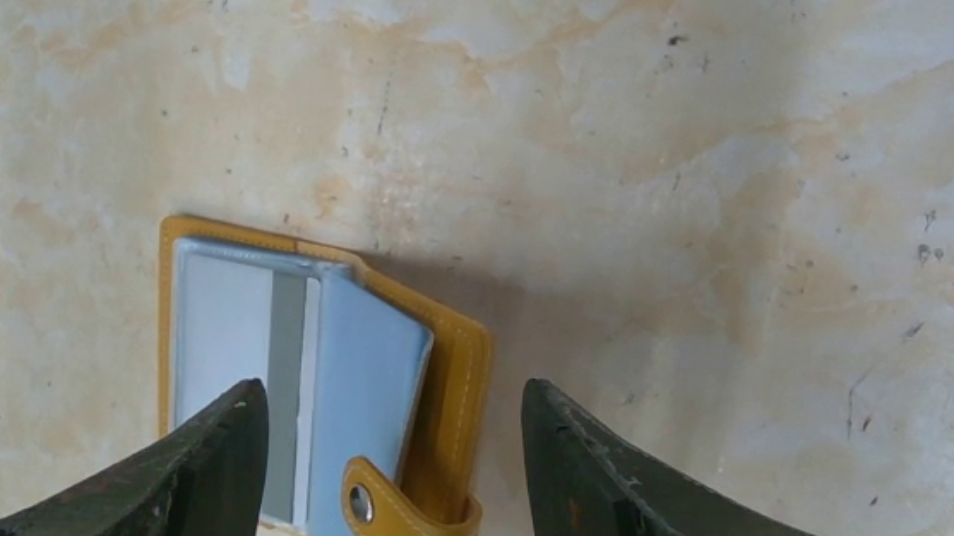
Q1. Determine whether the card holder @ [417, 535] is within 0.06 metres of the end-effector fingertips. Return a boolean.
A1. true

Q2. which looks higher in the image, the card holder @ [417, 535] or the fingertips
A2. the fingertips

